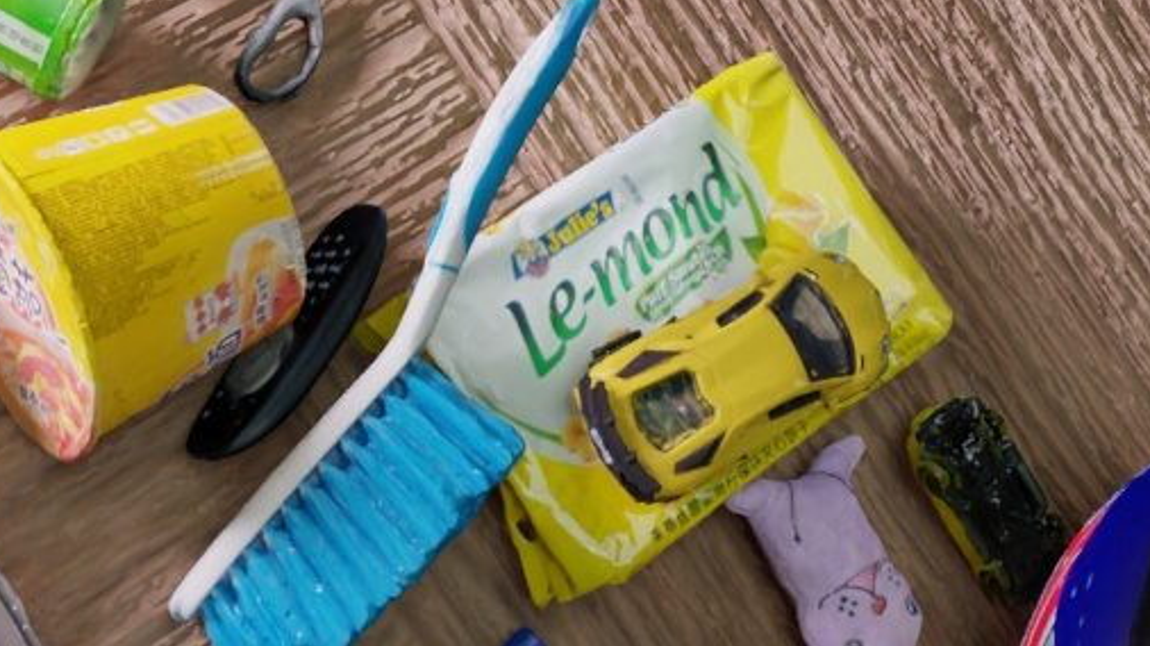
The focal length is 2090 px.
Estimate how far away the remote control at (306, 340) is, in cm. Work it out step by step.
Opposite edges: (384, 210), (209, 460)
Actual size across the line of sight ≈ 13.1 cm
Size in the image = √((384 − 209)² + (460 − 210)²) = 305 px
Distance from the camera = focal length × actual size ÷ size in the image = 2090 × 13.1 ÷ 305 = 89.8 cm
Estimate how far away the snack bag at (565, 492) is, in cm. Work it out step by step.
Opposite edges: (503, 523), (905, 242)
Actual size across the line of sight ≈ 21.9 cm
Size in the image = √((905 − 503)² + (523 − 242)²) = 490 px
Distance from the camera = focal length × actual size ÷ size in the image = 2090 × 21.9 ÷ 490 = 93.4 cm
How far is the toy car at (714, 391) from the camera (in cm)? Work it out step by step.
Opposite edges: (596, 454), (880, 295)
Actual size across the line of sight ≈ 13.7 cm
Size in the image = √((880 − 596)² + (454 − 295)²) = 325 px
Distance from the camera = focal length × actual size ÷ size in the image = 2090 × 13.7 ÷ 325 = 88.1 cm
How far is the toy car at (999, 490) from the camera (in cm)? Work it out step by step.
Opposite edges: (925, 409), (1037, 600)
Actual size across the line of sight ≈ 10.4 cm
Size in the image = √((1037 − 925)² + (600 − 409)²) = 221 px
Distance from the camera = focal length × actual size ÷ size in the image = 2090 × 10.4 ÷ 221 = 98.4 cm
